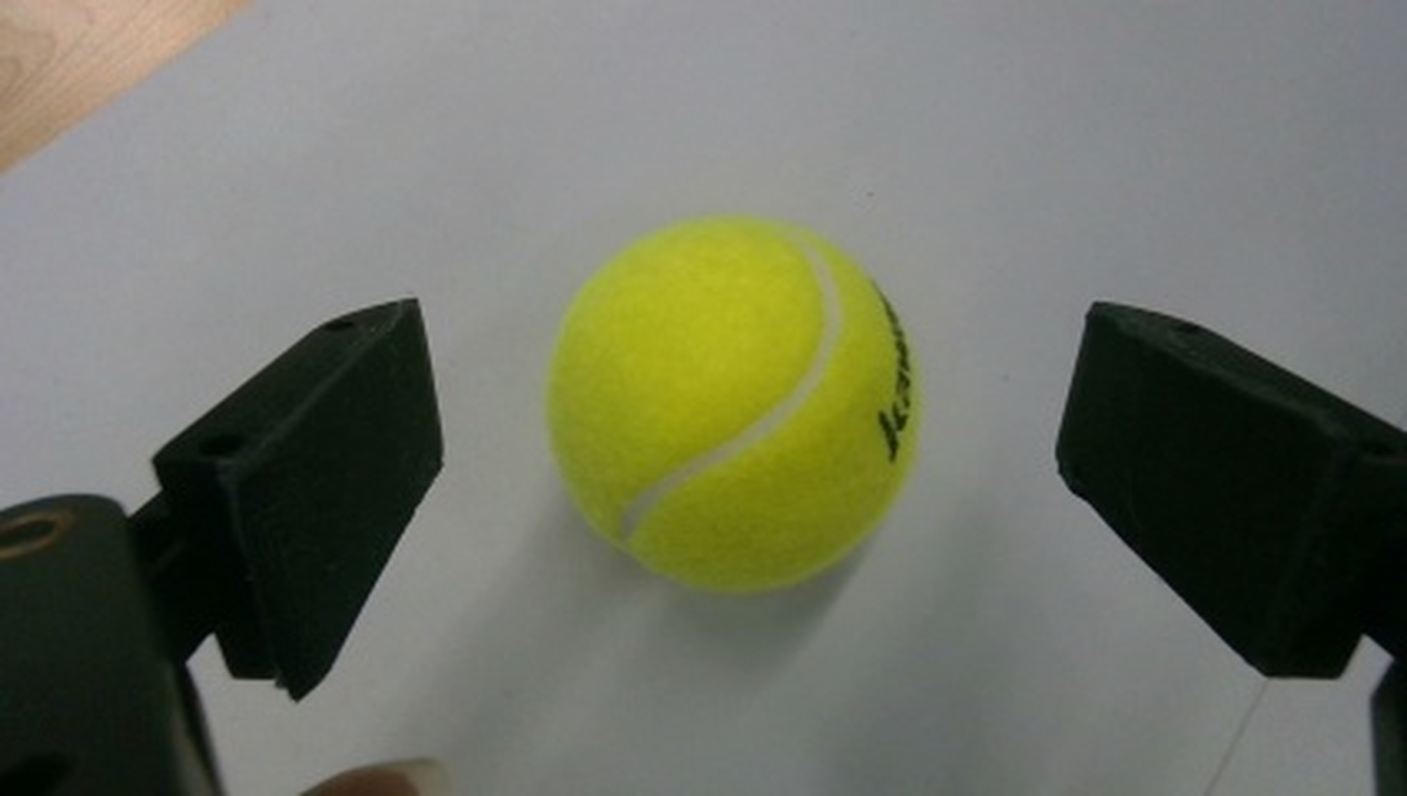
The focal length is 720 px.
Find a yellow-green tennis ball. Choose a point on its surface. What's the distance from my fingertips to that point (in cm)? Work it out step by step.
Where the fingertips would meet: pixel (735, 367), depth ~ 10.8 cm
Yellow-green tennis ball: pixel (735, 389), depth ~ 10.0 cm
Ahead = object depth - fingertip depth = 10.0 - 10.8 = -0.8 cm
Right of the fingertips ~ 0.0 cm
Down from the fingertips ~ 0.3 cm
Straight-line distance = sqrt(ahead**2 + right**2 + down**2) = sqrt((-0.8)**2 + 0.0**2 + 0.3**2) = 0.9 cm
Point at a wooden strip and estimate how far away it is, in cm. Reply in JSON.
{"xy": [81, 44], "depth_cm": 21.5}
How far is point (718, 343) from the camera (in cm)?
10.1
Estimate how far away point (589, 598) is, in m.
0.150
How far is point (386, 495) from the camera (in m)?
0.084
